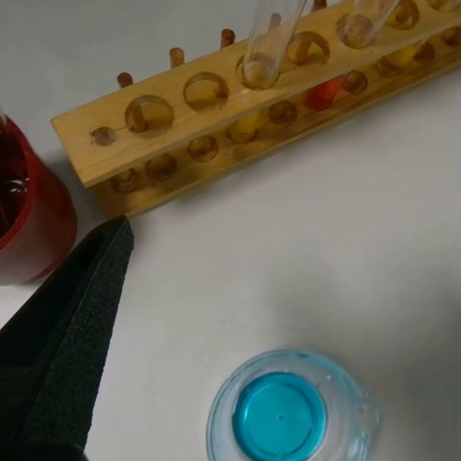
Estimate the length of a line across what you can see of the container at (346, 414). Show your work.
Actual size ≈ 10.8 cm
Opposite edges: (208, 416), (378, 416)
Apparent size = 378 − 208 = 170 px
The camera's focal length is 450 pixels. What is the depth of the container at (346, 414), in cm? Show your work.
Depth = focal length × actual size ÷ apparent size = 450 × 10.8 ÷ 170 = 28.6 cm
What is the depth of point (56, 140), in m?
0.292
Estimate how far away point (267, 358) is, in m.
0.279
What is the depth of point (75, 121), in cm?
20.5
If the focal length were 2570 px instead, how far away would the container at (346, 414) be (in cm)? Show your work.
Depth = focal length × actual size ÷ apparent size = 2570 × 10.8 ÷ 170 = 163.3 cm
